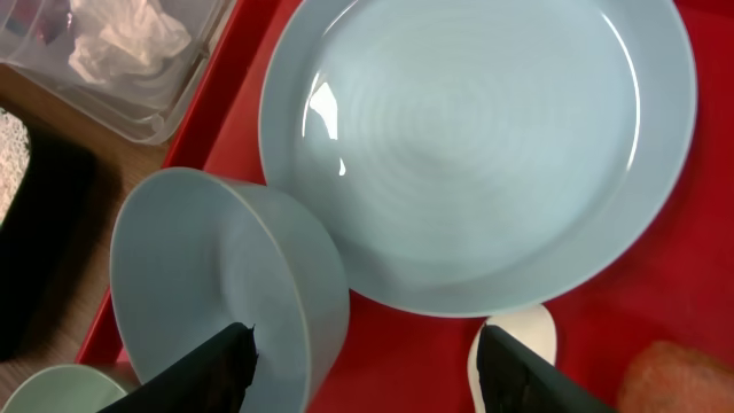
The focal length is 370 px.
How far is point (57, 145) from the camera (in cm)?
22.9
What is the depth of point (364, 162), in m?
0.193
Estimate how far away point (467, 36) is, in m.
0.184
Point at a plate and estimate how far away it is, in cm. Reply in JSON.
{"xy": [477, 121], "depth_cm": 17.9}
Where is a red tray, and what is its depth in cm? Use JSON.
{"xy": [658, 297], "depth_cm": 15.2}
